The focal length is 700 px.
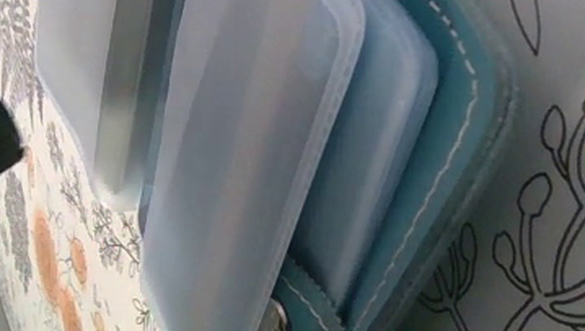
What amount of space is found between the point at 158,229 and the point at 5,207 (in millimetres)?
271

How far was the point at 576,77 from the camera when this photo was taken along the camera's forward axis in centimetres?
6.7

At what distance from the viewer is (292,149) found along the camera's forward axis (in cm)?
8.8

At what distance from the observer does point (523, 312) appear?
7.7 centimetres

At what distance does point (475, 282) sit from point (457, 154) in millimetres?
20

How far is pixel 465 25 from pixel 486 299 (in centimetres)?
3.3

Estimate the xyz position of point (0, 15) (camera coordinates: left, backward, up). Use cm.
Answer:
(13.0, -32.3, 6.8)

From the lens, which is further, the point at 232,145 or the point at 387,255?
the point at 232,145

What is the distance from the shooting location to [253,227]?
0.330 ft

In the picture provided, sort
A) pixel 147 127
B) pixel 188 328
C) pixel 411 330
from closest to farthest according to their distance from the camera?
pixel 411 330
pixel 188 328
pixel 147 127

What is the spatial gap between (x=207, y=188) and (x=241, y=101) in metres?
0.02

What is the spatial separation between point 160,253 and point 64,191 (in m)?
0.14

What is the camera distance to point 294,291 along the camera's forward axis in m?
0.10

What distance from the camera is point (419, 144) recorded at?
75mm

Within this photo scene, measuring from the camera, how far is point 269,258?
9.8 cm

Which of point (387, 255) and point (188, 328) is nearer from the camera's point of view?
point (387, 255)

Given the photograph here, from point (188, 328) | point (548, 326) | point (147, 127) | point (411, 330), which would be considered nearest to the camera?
point (548, 326)

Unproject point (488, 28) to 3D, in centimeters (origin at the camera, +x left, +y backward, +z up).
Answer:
(-2.1, -7.3, 1.5)

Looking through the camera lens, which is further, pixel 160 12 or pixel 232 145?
pixel 160 12

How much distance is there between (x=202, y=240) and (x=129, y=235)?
0.291 feet

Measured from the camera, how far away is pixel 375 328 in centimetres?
8.7

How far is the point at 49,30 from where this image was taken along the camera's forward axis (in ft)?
0.58

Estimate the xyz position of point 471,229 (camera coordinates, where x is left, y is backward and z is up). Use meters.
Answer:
(-0.022, -0.082, -0.008)
